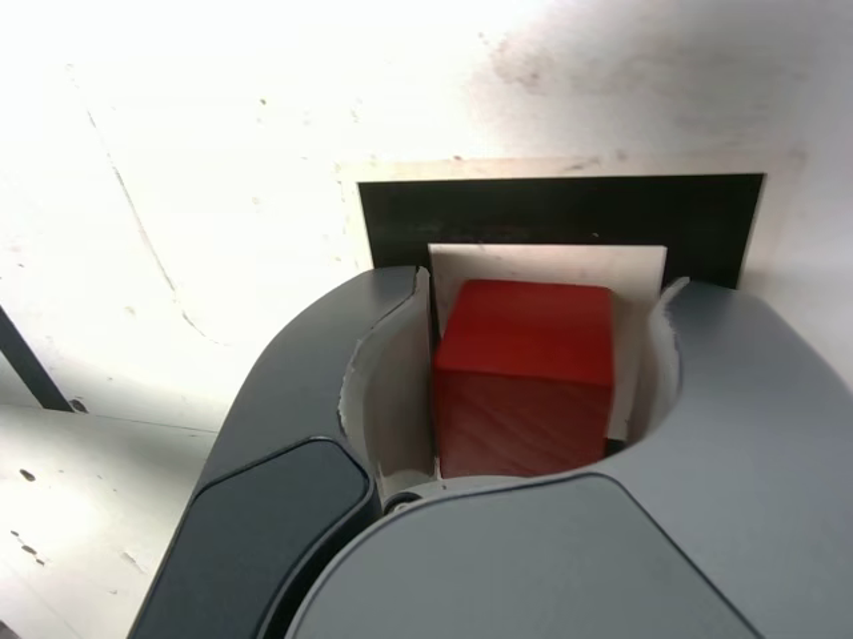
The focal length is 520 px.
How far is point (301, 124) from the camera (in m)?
0.14
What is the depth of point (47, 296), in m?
0.20
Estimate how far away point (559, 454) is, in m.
0.12
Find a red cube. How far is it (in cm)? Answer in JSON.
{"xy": [523, 366], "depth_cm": 11.6}
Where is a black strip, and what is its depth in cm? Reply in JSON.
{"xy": [28, 372], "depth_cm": 23.8}
